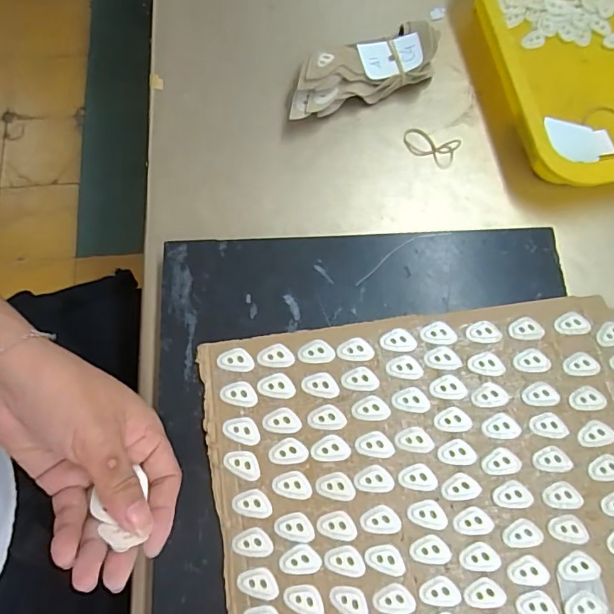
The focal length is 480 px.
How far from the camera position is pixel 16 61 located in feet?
4.443

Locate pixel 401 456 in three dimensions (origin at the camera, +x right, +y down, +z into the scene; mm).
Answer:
(63, 100, 325)

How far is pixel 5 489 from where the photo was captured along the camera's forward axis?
0.320 m

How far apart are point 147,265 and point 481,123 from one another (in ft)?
1.041

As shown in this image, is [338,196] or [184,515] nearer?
[184,515]

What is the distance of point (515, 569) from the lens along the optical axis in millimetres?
307

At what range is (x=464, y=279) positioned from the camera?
0.365m

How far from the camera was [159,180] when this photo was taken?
0.417 m

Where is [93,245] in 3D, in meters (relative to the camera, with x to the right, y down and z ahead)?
(-0.496, -0.142, 1.126)

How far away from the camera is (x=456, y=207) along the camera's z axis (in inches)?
16.06

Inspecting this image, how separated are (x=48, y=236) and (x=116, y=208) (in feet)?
0.631

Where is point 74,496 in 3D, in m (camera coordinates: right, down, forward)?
(-0.130, 0.106, 0.271)

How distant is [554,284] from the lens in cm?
36.6

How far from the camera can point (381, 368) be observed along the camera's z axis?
0.342 metres

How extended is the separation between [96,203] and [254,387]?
96.5 centimetres

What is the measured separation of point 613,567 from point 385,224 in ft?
0.929

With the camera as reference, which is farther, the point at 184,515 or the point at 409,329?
the point at 409,329

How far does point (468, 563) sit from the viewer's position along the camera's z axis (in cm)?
30.8

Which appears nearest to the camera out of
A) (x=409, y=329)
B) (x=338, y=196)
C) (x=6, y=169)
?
(x=409, y=329)

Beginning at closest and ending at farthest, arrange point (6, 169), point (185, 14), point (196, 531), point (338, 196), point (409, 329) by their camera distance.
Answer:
point (196, 531), point (409, 329), point (338, 196), point (185, 14), point (6, 169)

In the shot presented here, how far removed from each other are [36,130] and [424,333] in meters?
1.276

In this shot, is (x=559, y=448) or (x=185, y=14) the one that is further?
(x=185, y=14)

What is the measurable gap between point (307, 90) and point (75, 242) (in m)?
0.920
